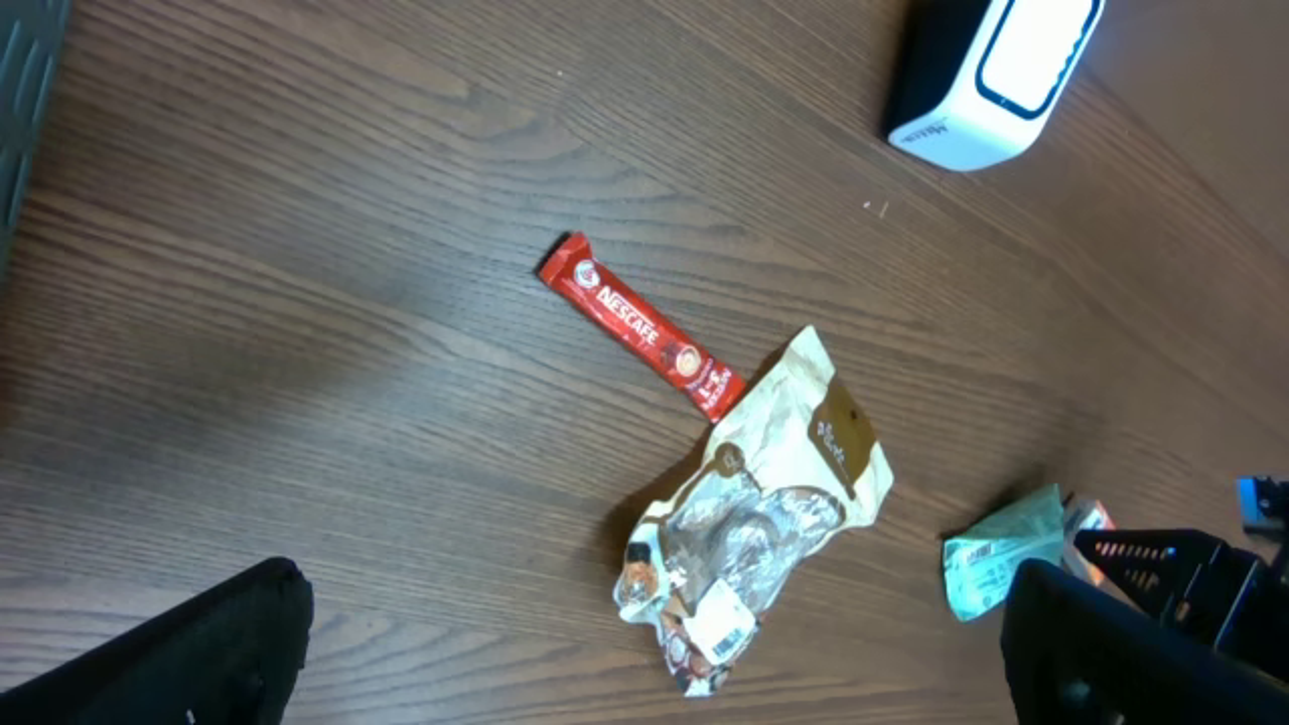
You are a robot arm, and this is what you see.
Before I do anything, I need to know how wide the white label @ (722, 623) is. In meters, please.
0.038 m.
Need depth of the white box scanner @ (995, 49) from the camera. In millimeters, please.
396 mm.
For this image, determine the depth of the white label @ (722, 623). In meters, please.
0.417 m.
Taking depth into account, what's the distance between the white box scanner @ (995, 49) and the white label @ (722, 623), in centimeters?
39.5 cm.
